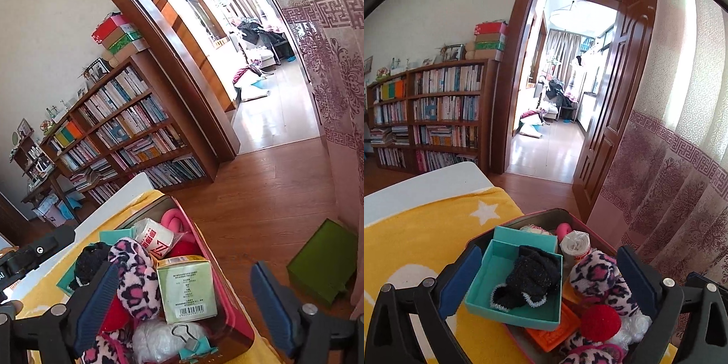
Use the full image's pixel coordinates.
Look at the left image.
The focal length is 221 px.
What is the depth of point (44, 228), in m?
3.377
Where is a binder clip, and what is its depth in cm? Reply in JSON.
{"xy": [192, 342], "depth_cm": 13.7}
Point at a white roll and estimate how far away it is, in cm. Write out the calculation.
Pixel: (154, 238)
Edges: (140, 220), (171, 248)
Span in the image = √((171 − 140)² + (248 − 220)²) = 42 px
Actual span ≈ 4.9 cm
Distance from the camera = focal length × actual span / span in the image = 221 × 4.9 / 42 = 25.8 cm
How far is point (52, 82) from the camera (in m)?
1.582
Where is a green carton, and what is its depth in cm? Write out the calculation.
Pixel: (188, 290)
Edges: (160, 293), (213, 284)
Span in the image = √((213 − 160)² + (293 − 284)²) = 54 px
Actual span ≈ 4.4 cm
Distance from the camera = focal length × actual span / span in the image = 221 × 4.4 / 54 = 18.0 cm
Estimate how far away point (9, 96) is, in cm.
183.0
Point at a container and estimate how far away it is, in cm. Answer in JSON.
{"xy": [235, 328], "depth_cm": 14.2}
